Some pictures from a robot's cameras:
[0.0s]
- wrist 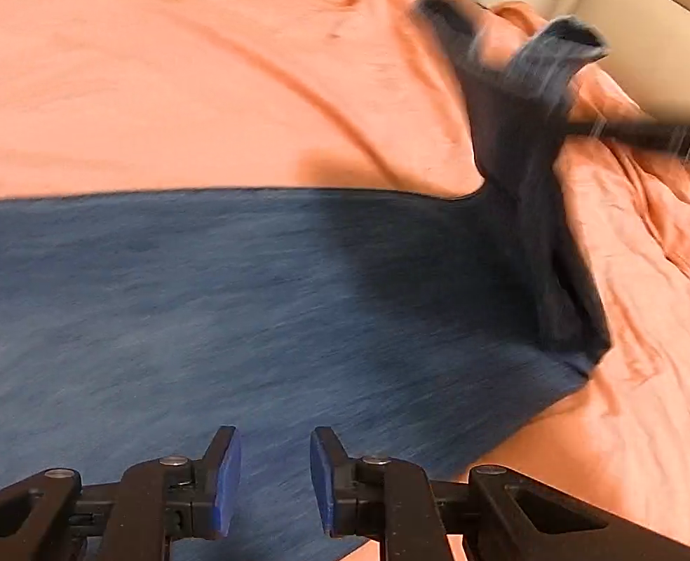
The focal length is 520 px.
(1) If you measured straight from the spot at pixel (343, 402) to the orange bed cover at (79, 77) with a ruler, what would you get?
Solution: 38.2 centimeters
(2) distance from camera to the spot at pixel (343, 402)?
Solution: 26.5 centimeters
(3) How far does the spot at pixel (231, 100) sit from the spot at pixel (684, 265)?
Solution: 55.5 centimeters
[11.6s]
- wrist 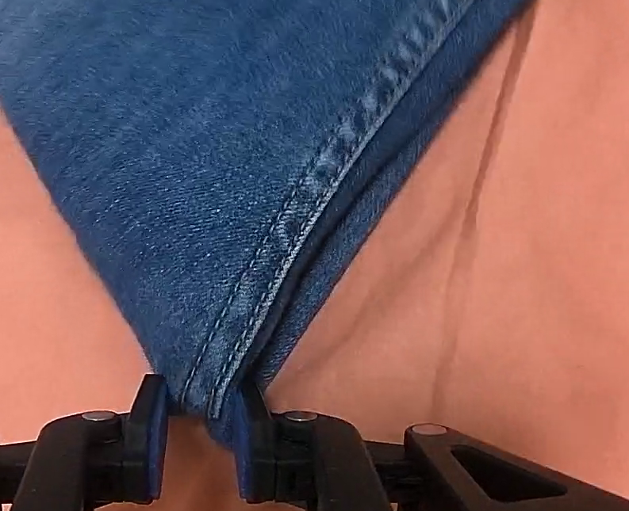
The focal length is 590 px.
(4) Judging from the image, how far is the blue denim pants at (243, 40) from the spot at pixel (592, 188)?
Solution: 10.6 centimeters
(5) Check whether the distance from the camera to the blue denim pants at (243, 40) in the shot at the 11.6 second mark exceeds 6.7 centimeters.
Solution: Yes
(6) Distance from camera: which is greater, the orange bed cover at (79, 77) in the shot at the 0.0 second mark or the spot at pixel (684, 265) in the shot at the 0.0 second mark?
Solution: The spot at pixel (684, 265) in the shot at the 0.0 second mark
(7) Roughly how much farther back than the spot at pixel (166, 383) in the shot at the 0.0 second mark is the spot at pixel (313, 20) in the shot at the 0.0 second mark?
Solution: 44.9 centimeters
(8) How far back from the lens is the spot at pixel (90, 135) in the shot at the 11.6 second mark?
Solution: 16.7 centimeters
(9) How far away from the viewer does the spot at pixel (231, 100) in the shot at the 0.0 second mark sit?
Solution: 46.5 centimeters
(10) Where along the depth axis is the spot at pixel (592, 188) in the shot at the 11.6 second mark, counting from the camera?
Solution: 14.9 centimeters
